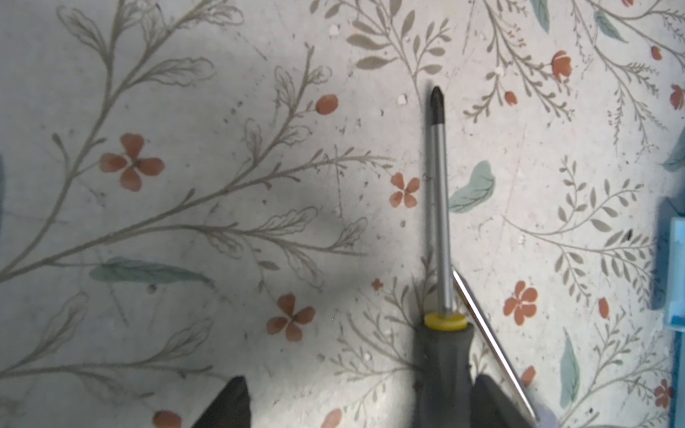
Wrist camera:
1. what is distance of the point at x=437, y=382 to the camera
It's roughly 12.2 cm from the lens.
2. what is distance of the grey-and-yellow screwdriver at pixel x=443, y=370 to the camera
It's roughly 12.1 cm from the lens.
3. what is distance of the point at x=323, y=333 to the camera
It's roughly 12.3 cm from the lens.
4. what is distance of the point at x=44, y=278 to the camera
It's roughly 9.9 cm from the lens.
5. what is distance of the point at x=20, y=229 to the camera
It's roughly 9.6 cm from the lens.
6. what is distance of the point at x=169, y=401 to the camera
It's roughly 11.0 cm from the lens.
